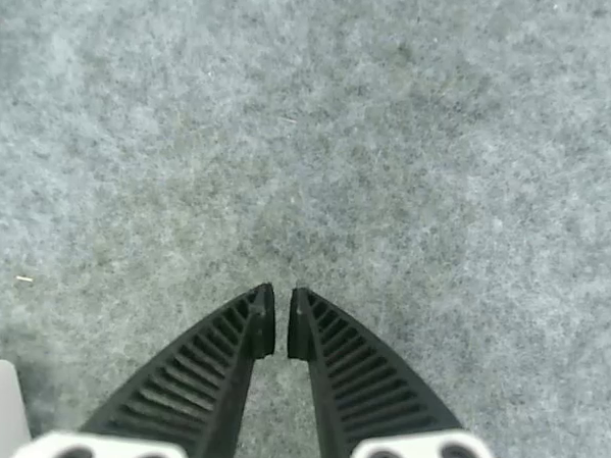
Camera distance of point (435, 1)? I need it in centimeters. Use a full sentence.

Seen from the camera, point (435, 1) lies at a depth of 14.4 cm.

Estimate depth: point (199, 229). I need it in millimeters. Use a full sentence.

In this image, the depth of point (199, 229) is roughly 135 mm.

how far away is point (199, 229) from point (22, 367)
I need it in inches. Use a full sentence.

The Euclidean distance from point (22, 367) to point (199, 229) measures 2.4 in.

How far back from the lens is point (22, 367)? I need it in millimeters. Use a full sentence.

In this image, the depth of point (22, 367) is roughly 129 mm.

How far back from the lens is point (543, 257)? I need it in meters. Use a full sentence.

The distance between the lens and point (543, 257) is 0.141 m.

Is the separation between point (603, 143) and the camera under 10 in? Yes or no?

yes

